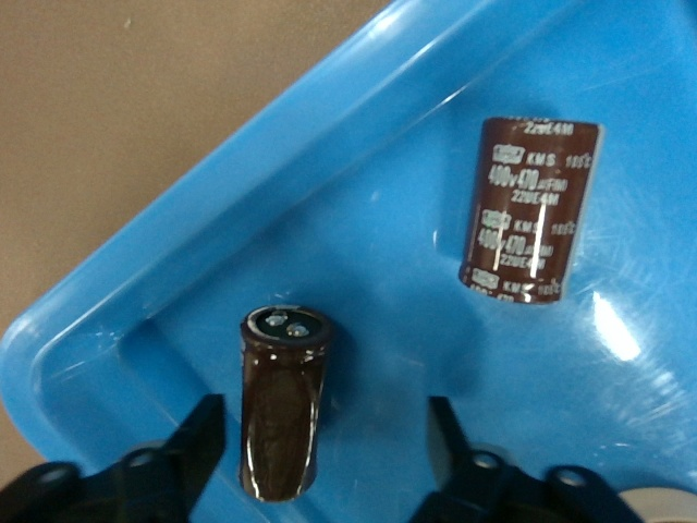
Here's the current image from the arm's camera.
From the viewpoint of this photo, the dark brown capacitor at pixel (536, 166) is ninety-nine millimetres away.
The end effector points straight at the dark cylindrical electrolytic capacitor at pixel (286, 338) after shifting nine millimetres left and forty-four millimetres up.
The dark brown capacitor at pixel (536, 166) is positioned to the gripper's right.
